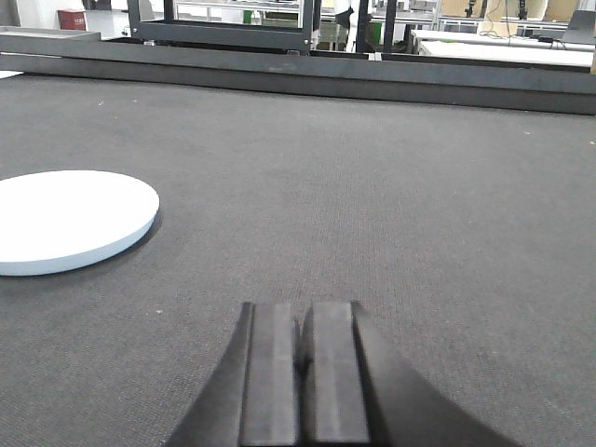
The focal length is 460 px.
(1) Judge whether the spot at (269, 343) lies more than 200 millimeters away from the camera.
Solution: nope
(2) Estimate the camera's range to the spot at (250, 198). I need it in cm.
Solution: ~51.4 centimeters
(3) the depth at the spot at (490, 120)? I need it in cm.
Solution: ~89.4 centimeters
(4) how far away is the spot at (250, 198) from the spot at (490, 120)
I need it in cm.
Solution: ~59.2 centimeters
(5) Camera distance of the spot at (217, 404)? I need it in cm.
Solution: ~7.9 centimeters
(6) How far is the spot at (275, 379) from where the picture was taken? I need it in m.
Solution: ~0.086 meters
